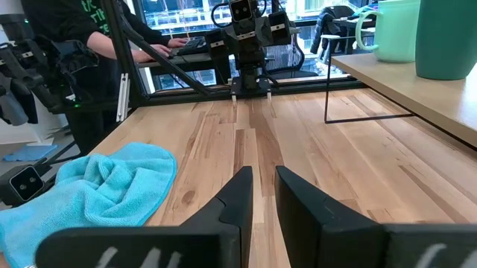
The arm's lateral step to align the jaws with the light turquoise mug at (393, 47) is 234 mm to the right.
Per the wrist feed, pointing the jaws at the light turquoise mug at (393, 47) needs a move up.
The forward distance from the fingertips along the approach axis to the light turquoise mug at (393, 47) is 320 mm.
